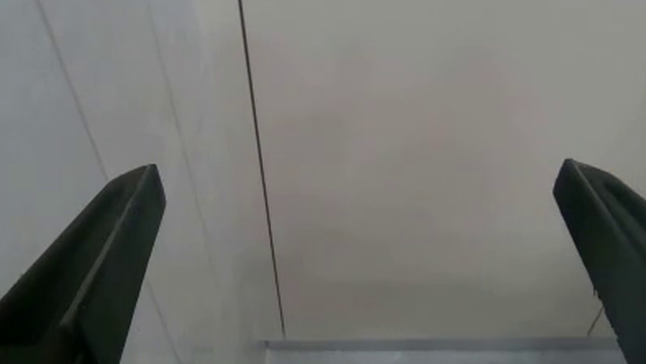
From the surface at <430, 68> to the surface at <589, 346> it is 22 inches.
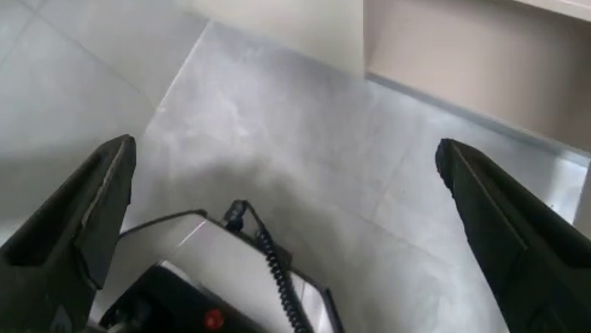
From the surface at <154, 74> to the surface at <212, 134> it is 7 inches.
